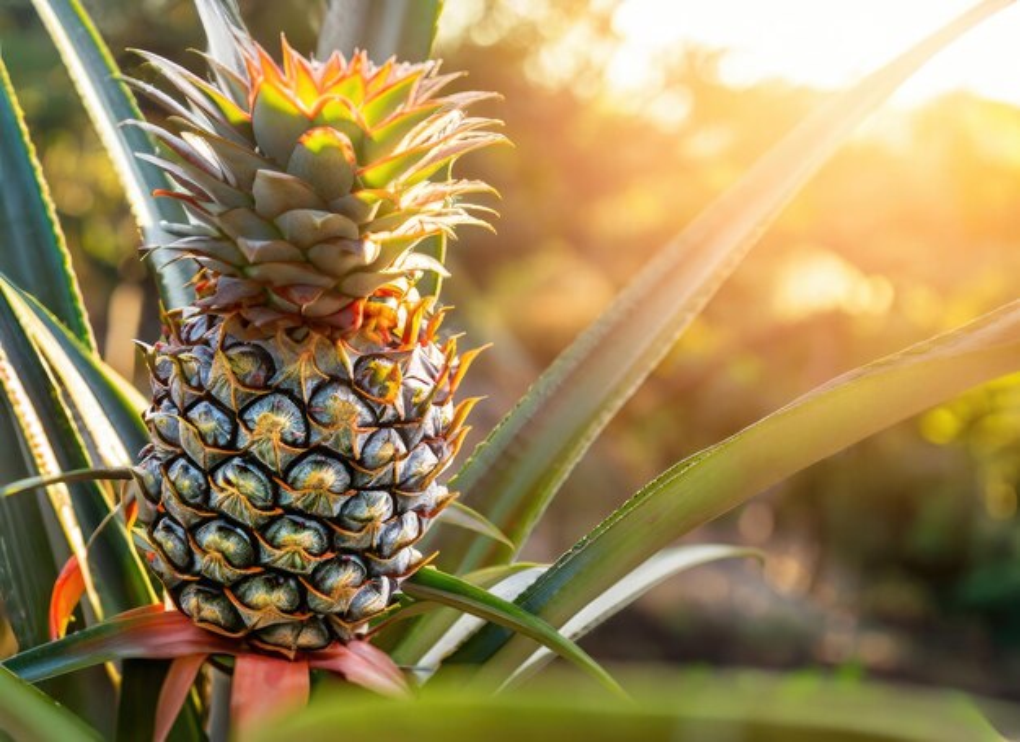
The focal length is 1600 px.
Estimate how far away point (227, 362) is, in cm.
57.8
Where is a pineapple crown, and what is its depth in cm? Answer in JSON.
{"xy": [312, 180], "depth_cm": 56.4}
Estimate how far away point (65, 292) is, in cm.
65.8
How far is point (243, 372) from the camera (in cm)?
58.1
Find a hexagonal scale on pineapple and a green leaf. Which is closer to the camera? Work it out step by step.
Hexagonal scale on pineapple: at (316, 485), depth ≈ 58.1 cm
Green leaf: at (633, 592), depth ≈ 64.8 cm
Compare the depths: 58.1 < 64.8
Answer: hexagonal scale on pineapple
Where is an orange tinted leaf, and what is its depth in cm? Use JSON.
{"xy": [362, 667], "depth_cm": 58.5}
